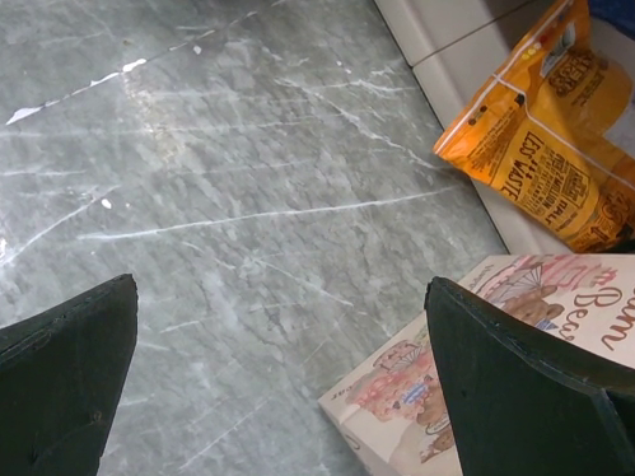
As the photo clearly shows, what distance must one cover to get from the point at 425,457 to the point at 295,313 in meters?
0.17

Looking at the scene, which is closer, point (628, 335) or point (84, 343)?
point (84, 343)

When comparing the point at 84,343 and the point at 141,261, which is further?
the point at 141,261

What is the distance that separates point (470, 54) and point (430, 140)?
0.08m

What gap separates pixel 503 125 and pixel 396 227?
0.12 metres

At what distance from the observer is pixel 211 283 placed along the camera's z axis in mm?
394

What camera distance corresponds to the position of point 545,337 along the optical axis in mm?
100

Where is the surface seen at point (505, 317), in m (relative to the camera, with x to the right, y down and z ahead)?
(0.041, 0.017, 0.112)

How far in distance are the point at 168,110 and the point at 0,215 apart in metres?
0.14

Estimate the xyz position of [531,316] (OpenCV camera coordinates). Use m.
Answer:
(0.143, 0.052, 0.340)

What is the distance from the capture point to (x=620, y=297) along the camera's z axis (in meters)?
0.30

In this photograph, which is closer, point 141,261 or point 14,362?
point 14,362

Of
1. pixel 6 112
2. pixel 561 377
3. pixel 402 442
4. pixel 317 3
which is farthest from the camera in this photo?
pixel 317 3

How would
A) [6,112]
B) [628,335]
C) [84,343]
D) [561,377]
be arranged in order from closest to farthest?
1. [561,377]
2. [84,343]
3. [628,335]
4. [6,112]

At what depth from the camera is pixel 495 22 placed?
0.45m

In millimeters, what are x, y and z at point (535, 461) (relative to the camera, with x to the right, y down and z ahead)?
(36, 37, 84)

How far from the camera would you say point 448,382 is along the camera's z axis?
0.13 m

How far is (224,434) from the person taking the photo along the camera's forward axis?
394 millimetres

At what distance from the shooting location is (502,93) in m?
0.40

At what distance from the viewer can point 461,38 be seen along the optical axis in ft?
1.46

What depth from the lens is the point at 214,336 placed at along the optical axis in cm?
39.4

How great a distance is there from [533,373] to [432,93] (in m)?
0.40

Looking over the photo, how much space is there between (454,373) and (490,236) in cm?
37.3
